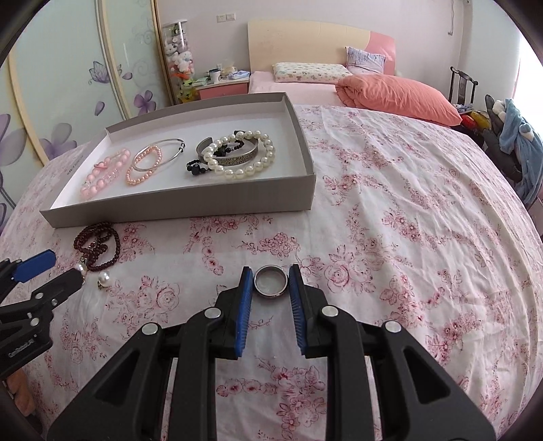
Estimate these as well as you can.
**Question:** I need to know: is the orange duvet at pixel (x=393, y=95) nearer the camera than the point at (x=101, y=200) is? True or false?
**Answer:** false

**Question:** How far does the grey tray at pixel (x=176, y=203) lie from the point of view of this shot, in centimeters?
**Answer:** about 14.4 cm

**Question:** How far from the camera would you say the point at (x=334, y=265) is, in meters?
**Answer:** about 0.130 m

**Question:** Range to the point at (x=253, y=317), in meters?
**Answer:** about 0.112 m

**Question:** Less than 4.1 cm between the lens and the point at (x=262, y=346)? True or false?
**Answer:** false

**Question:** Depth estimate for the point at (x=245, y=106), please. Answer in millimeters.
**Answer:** about 273 mm

